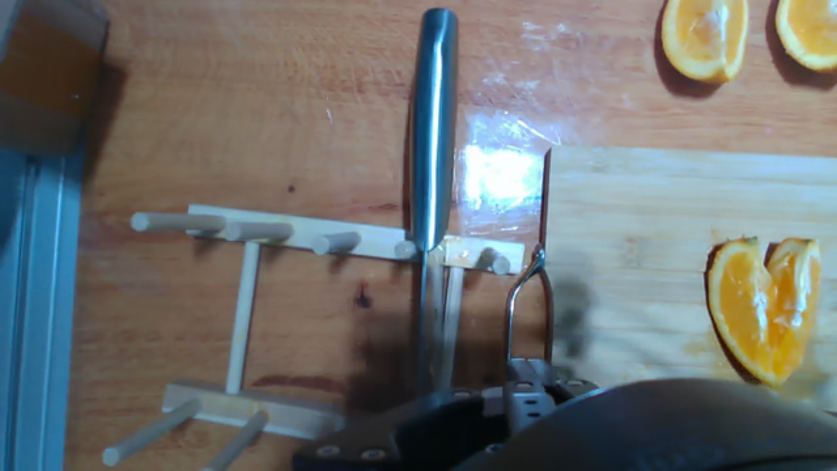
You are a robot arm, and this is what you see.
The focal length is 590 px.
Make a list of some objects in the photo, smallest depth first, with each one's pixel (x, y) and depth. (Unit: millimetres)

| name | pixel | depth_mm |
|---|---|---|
| orange slice | [764, 315] | 331 |
| orange slice | [704, 41] | 348 |
| wooden cutting board | [631, 233] | 362 |
| wooden rack with pegs | [255, 412] | 369 |

